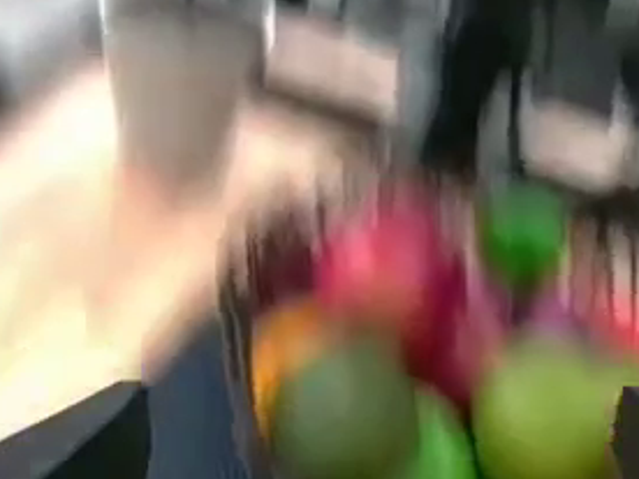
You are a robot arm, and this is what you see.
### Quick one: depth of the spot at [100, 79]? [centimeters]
About 75.4 cm.

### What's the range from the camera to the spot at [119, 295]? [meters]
About 0.527 m.

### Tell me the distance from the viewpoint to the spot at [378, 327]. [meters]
About 0.364 m.

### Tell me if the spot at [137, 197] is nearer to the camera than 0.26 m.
Nope.

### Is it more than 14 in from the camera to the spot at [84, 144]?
Yep.

